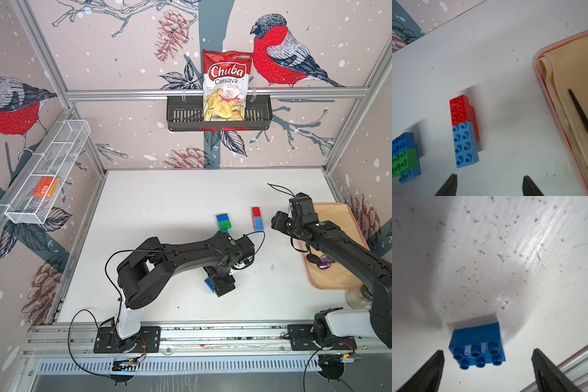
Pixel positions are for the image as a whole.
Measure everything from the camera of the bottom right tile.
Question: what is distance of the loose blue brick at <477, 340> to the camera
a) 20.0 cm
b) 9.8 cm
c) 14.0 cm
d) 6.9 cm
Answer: b

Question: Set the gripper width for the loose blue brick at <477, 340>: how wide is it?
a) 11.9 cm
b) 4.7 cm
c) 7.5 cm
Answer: b

